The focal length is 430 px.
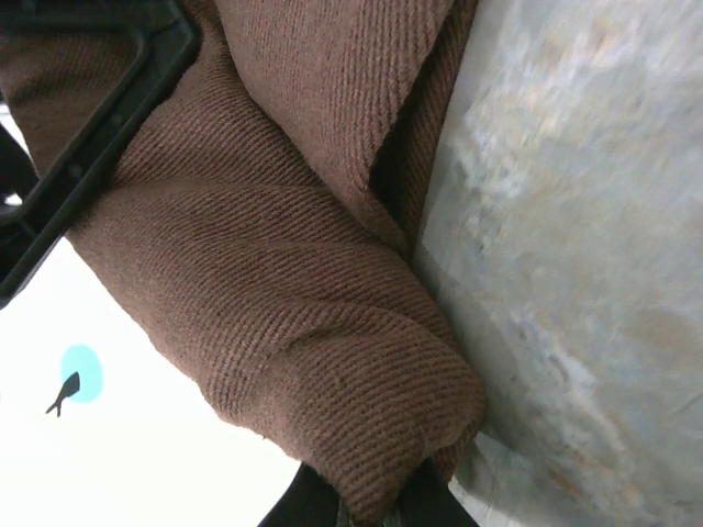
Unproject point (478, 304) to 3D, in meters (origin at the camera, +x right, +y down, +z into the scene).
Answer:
(0.024, 0.008, 0.087)

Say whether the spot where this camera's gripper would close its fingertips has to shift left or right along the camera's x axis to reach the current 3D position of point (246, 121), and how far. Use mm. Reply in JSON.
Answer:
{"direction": "left", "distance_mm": 27}

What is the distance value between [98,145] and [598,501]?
4.84 inches

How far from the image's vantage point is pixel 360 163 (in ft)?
0.276

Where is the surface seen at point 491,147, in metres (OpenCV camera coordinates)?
(0.024, -0.021, 0.076)

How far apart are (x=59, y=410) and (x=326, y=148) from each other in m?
0.658

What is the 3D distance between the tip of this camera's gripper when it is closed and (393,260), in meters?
0.036

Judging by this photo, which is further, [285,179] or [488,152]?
[285,179]

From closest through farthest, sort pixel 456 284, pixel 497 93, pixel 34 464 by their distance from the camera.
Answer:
pixel 497 93, pixel 456 284, pixel 34 464

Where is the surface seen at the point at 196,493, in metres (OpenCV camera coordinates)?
(-0.233, 0.333, 0.623)

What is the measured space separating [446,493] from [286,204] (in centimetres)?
6.4

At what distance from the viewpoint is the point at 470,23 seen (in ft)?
0.247

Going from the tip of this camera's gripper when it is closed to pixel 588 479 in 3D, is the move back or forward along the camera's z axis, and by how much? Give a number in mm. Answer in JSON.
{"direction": "back", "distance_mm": 26}

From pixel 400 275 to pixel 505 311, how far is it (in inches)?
0.94

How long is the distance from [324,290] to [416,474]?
0.038 m

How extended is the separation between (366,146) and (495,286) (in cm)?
3.6

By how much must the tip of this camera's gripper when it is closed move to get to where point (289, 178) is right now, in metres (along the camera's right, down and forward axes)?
(-0.017, -0.055, 0.005)

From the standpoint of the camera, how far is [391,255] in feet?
0.319

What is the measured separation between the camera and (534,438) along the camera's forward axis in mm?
79

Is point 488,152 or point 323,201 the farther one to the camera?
point 323,201

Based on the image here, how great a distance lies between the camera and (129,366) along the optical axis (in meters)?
0.606

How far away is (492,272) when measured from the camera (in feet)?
0.265

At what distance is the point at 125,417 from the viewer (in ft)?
1.964

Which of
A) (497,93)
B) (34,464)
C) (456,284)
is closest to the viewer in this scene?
(497,93)

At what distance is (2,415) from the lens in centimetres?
54.9

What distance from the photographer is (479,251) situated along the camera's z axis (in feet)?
0.275

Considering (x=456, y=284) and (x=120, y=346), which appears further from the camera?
(x=120, y=346)
